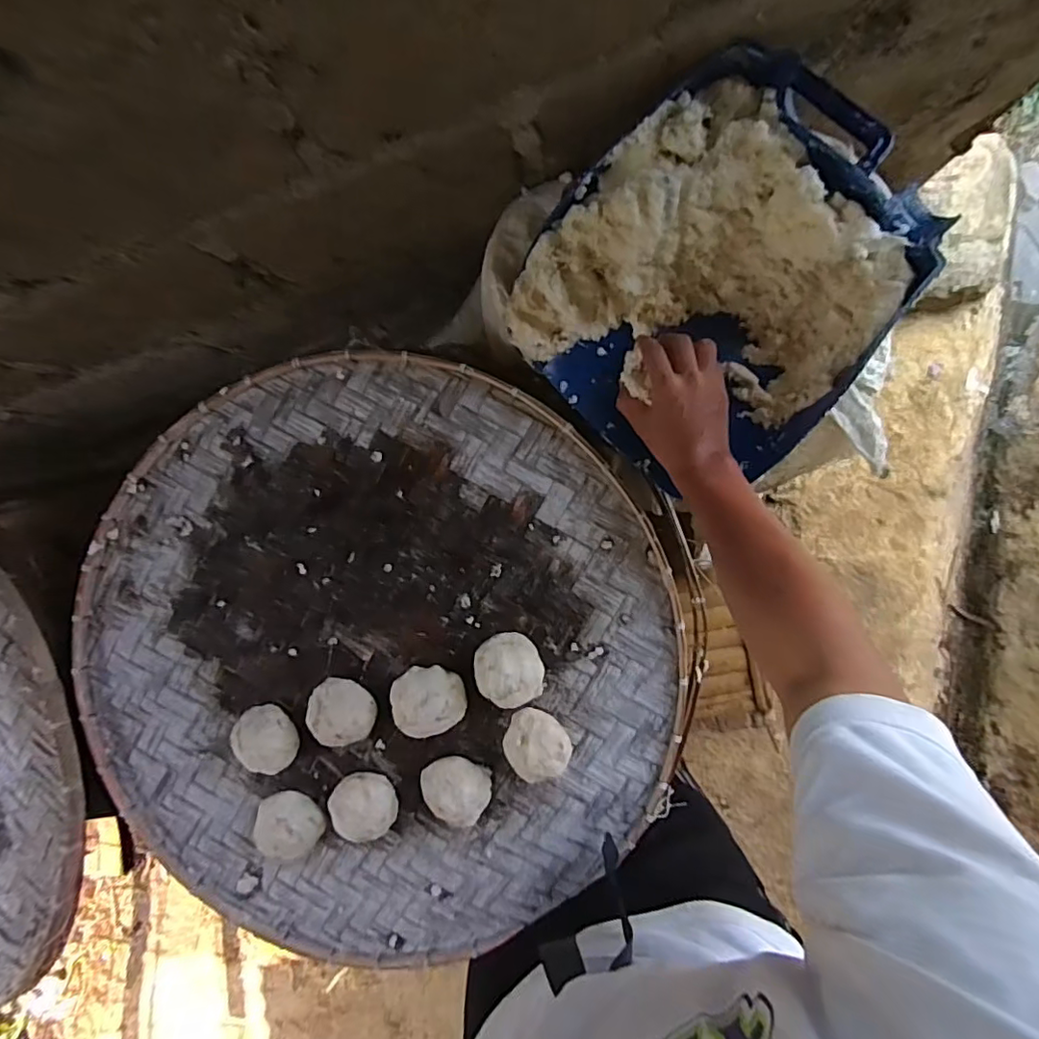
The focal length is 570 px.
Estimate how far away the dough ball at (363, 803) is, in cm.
66.3
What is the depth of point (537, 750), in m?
0.606
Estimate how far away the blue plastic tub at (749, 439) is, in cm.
55.8
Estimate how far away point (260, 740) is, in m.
0.663
